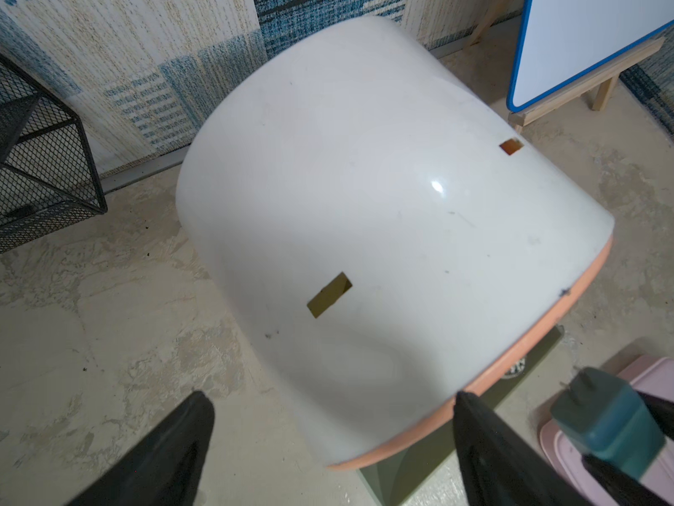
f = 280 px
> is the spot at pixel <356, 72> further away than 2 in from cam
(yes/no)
yes
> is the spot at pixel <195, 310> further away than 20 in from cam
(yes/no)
no
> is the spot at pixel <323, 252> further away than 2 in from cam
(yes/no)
yes
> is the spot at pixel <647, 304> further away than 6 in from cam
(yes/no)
yes
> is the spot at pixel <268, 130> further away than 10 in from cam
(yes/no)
no
